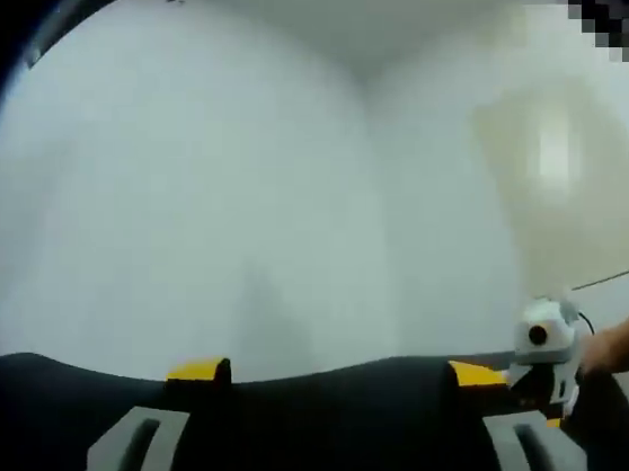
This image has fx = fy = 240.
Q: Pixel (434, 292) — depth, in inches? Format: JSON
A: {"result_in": 29.4}
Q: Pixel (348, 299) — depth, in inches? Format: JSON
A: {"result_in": 29.0}
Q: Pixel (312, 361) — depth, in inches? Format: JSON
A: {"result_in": 23.6}
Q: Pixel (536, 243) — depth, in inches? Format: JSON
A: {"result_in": 18.7}
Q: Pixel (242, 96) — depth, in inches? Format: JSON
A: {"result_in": 27.2}
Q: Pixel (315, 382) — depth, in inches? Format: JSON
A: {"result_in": 19.0}
